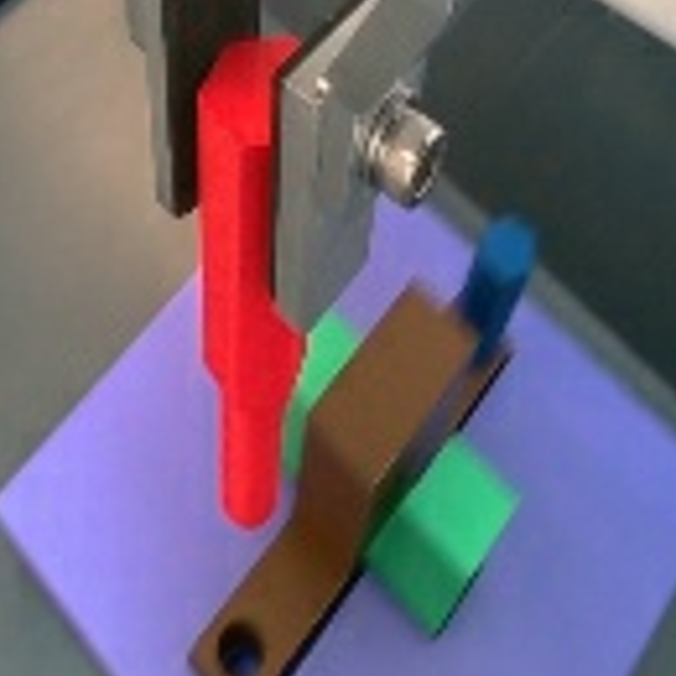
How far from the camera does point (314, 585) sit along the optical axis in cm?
32.7

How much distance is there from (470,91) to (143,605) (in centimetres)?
28.4

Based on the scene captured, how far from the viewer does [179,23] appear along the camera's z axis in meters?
0.13

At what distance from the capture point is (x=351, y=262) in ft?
0.48

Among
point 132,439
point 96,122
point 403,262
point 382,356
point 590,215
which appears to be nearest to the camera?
point 382,356

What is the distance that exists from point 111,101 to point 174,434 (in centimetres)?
21.1

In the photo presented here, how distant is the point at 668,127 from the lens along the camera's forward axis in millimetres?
410

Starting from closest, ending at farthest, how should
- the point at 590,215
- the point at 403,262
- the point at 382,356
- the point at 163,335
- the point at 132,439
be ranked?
the point at 382,356, the point at 132,439, the point at 163,335, the point at 403,262, the point at 590,215

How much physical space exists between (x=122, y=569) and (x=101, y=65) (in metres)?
0.28

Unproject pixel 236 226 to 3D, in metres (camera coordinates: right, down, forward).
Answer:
(-0.018, -0.015, 0.142)

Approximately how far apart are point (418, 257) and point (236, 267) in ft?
0.89

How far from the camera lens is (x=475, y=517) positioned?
0.30 m

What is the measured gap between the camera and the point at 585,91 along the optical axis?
1.414ft

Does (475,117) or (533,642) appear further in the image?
(475,117)

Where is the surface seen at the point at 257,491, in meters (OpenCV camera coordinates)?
(-0.020, 0.028, 0.197)

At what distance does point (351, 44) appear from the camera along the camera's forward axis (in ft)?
0.38

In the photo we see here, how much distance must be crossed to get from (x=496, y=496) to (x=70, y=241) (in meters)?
0.27

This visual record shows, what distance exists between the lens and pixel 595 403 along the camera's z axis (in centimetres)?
39.0

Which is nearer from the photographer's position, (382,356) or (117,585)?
(382,356)

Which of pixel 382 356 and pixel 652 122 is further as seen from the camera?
pixel 652 122

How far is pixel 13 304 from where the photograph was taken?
0.43 m

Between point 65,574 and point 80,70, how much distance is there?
27.4 centimetres

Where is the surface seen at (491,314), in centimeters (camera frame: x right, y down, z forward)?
(6.2, -0.7, 34.9)
